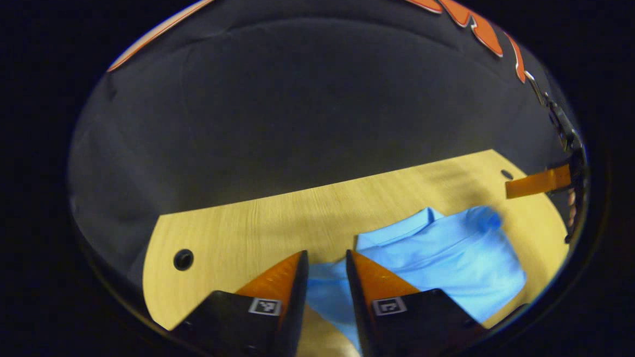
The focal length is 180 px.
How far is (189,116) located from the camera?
164 millimetres

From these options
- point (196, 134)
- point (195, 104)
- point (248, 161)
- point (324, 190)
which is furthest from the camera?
point (324, 190)

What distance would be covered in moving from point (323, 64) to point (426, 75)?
16.5 centimetres

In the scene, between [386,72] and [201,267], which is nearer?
[386,72]

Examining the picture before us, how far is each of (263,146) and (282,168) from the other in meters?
0.056

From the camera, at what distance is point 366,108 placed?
0.696 ft

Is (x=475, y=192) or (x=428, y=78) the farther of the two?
(x=475, y=192)

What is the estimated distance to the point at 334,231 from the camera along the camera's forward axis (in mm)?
261

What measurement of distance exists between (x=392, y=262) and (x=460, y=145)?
36.2 centimetres

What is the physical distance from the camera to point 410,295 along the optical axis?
0.190 feet

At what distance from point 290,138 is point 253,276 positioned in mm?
231

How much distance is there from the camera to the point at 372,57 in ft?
0.521

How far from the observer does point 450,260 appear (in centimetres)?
16.6

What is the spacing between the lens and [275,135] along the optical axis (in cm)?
21.9

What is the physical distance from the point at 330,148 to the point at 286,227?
6.38 inches

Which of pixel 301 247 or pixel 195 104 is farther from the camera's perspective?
pixel 301 247

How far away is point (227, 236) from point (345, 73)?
1.112 ft

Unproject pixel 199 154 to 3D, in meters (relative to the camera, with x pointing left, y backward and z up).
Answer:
(0.171, -0.208, 0.041)

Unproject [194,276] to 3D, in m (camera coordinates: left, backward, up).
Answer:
(0.211, -0.191, -0.183)

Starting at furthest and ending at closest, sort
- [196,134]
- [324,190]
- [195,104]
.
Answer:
[324,190], [196,134], [195,104]

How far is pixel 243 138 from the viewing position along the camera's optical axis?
21.0 cm

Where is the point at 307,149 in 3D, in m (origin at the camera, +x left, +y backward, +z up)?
(0.015, -0.249, 0.048)

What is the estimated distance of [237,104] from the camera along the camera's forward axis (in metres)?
0.175
